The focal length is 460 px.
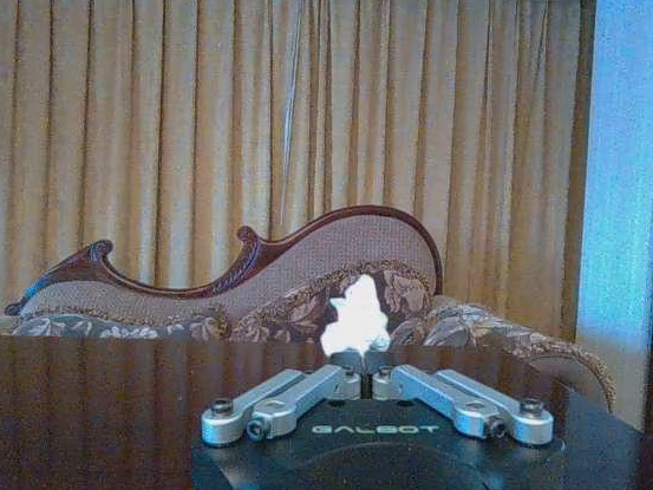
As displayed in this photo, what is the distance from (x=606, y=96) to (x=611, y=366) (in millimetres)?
1167

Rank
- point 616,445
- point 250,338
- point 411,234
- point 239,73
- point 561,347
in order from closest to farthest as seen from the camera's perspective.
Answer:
1. point 616,445
2. point 561,347
3. point 250,338
4. point 411,234
5. point 239,73

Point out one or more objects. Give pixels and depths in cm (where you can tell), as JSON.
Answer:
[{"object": "scrap", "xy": [358, 317]}, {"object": "tabletop", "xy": [83, 404], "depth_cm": 46.3}]

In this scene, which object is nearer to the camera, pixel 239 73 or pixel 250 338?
pixel 250 338

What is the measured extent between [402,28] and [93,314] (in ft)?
6.636

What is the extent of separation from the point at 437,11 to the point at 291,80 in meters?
0.878

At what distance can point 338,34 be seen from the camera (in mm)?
2415

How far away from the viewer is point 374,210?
192.9 cm

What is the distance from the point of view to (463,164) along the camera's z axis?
2.498 m

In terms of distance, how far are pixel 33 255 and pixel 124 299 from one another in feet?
2.922

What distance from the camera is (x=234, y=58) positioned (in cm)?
235.6

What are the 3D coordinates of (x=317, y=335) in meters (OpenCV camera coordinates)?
(-0.031, 0.311, 1.575)

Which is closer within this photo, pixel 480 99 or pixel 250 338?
pixel 250 338

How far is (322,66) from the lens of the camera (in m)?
2.407

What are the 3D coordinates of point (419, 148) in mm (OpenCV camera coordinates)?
(502, -520, 2480)

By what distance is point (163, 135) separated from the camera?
2.337 meters

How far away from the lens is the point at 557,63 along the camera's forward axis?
251.6 cm

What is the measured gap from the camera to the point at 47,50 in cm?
228.3
